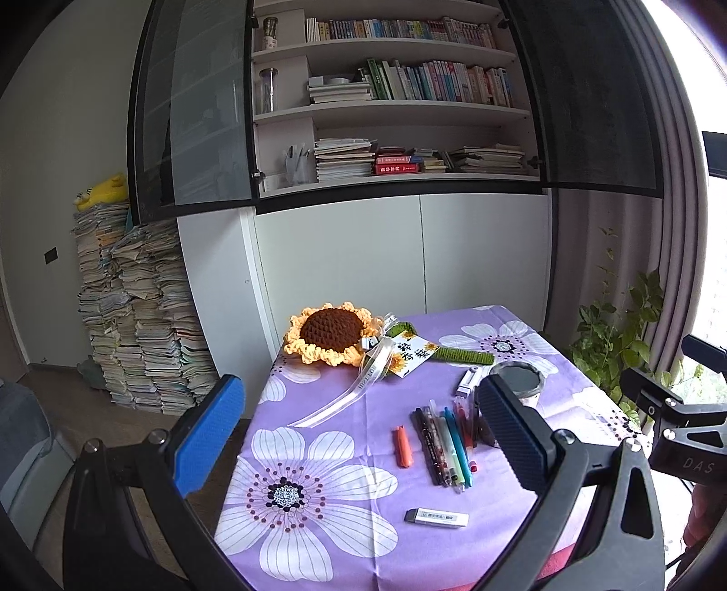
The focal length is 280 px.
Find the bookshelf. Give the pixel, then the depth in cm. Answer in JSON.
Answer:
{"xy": [391, 109], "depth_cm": 79.3}

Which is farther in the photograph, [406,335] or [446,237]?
[446,237]

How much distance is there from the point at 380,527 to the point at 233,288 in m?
0.765

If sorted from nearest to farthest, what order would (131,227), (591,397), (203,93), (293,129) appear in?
(591,397), (203,93), (293,129), (131,227)

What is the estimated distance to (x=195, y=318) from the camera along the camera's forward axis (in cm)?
89.9

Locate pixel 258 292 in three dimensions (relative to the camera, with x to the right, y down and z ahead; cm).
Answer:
(-33.5, -1.3, 83.3)

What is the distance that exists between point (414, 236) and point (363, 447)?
0.664m

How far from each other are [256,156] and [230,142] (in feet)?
0.525

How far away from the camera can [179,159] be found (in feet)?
1.310

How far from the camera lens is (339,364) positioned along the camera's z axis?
53.9 centimetres

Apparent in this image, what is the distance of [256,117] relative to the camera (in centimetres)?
70.6

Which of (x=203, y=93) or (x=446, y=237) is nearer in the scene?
(x=203, y=93)

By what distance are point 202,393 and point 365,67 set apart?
1466 millimetres

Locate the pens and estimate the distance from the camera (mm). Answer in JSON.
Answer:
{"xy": [443, 443], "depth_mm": 313}

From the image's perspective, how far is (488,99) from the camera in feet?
2.719

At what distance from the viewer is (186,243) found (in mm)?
735

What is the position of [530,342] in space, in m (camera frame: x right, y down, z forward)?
(0.356, 0.096, 0.518)

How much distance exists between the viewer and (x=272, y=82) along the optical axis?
2.278 ft

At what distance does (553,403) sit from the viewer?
33.8 cm
